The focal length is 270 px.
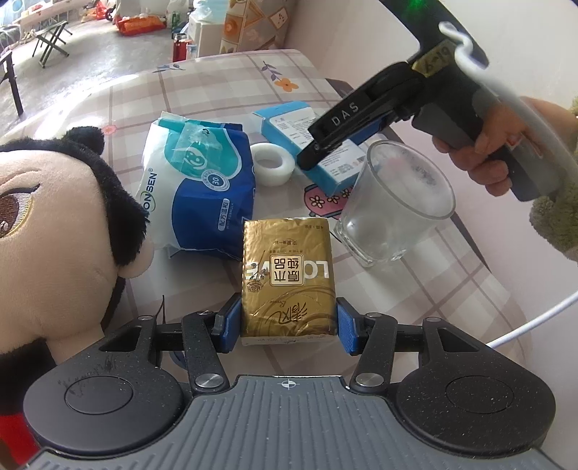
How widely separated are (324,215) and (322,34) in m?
0.631

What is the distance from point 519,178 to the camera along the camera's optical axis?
14.4 centimetres

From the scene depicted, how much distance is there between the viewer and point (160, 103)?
0.264m

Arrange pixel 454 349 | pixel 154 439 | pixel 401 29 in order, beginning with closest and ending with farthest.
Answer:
pixel 154 439
pixel 454 349
pixel 401 29

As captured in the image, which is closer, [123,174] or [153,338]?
[153,338]

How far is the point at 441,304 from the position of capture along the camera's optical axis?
20.3 centimetres

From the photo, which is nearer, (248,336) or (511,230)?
(248,336)

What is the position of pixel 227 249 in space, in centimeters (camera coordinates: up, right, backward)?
(-0.8, -4.1, -17.4)

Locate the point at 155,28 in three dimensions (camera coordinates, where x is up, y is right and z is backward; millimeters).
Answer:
(1617, -1040, -1427)

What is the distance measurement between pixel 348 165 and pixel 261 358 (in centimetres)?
18.4

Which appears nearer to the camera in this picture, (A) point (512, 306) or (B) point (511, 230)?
(A) point (512, 306)

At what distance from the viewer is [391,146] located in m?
0.184

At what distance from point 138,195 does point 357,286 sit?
16.3cm

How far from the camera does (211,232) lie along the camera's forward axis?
16.4 centimetres

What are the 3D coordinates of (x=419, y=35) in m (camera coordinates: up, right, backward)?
(0.128, 0.082, -0.121)

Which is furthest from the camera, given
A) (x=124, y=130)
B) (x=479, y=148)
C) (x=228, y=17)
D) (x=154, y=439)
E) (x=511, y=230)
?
(x=228, y=17)

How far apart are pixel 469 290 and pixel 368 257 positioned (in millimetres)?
118

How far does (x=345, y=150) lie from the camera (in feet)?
0.840

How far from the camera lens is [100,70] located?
100.6 centimetres

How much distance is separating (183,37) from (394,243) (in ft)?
4.758

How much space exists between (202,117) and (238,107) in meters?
0.046

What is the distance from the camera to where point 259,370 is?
0.483 ft

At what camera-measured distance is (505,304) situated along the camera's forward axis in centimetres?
20.7
